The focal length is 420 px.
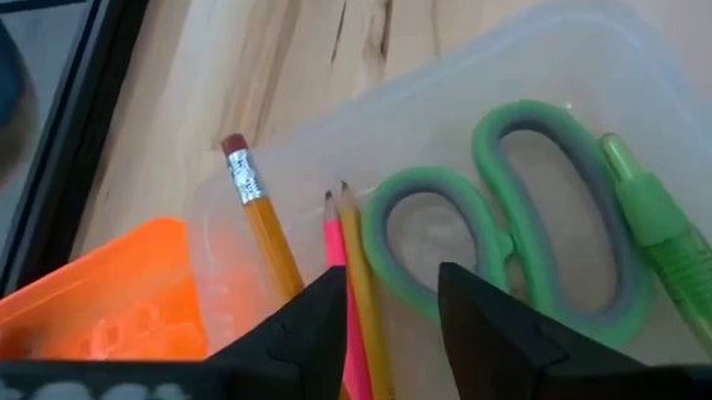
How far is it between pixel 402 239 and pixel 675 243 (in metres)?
0.074

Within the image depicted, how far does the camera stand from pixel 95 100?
8.49 inches

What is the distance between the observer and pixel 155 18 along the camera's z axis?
0.232 metres

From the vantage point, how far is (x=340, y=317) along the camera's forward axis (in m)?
0.087

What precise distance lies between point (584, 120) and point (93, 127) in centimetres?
22.4

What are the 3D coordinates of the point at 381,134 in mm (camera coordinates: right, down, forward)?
(10, -24, 157)

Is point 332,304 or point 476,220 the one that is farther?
point 476,220

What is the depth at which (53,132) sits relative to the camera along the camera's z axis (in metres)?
0.209

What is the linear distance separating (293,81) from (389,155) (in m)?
0.059

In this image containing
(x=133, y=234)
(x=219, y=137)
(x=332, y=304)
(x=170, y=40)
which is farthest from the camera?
(x=170, y=40)

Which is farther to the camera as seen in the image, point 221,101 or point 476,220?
point 221,101

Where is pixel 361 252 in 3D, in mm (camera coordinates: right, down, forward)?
(2, 17, 132)

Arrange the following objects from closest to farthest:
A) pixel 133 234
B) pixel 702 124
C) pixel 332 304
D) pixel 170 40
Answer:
pixel 332 304 < pixel 702 124 < pixel 133 234 < pixel 170 40

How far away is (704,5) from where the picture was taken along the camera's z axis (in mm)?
125

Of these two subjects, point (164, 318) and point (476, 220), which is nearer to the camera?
point (476, 220)

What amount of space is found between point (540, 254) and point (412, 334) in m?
0.044

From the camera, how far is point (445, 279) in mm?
98

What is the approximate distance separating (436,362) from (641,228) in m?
0.066

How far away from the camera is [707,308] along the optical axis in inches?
3.82

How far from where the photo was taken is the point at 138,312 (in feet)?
0.556

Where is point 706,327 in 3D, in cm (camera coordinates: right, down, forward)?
(8.4, 3.1, 9.7)

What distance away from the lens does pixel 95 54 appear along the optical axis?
0.708 ft

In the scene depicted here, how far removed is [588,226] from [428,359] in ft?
0.202
